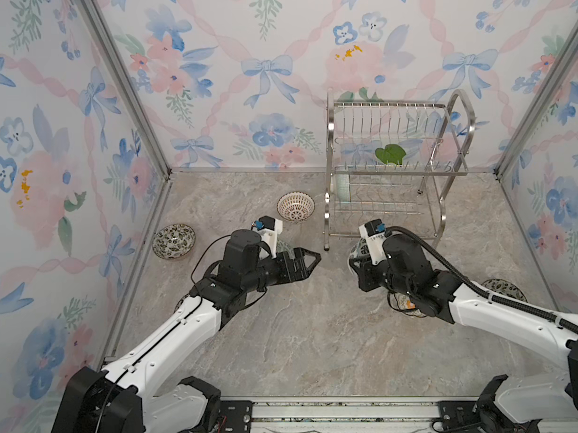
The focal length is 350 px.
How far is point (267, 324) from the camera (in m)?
0.89
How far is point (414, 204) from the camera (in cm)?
114.9
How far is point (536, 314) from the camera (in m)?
0.50
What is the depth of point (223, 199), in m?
1.15
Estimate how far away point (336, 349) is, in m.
0.85
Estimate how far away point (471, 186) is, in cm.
119.4
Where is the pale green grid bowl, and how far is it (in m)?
(341, 184), 1.030 m
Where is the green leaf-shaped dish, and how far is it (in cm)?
(392, 154), 88.0 cm
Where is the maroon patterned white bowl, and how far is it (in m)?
(296, 206), 1.104 m
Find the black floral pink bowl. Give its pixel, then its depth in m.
(175, 239), 1.026 m
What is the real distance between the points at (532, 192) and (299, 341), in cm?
85.0
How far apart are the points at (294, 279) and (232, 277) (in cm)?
13.6
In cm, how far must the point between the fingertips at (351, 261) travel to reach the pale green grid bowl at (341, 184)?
27.0
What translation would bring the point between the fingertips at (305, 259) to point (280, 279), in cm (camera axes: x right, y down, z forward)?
-5.1, 2.9, -8.7
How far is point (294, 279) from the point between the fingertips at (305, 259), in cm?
10.5
